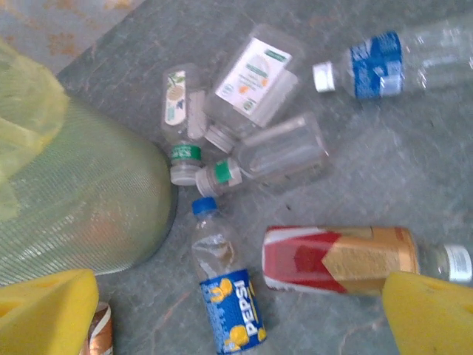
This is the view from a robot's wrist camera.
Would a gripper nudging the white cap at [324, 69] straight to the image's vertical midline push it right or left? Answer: left
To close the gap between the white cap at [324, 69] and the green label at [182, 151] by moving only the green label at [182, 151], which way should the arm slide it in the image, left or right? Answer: right
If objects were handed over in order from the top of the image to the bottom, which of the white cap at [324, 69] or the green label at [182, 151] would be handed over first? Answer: the white cap
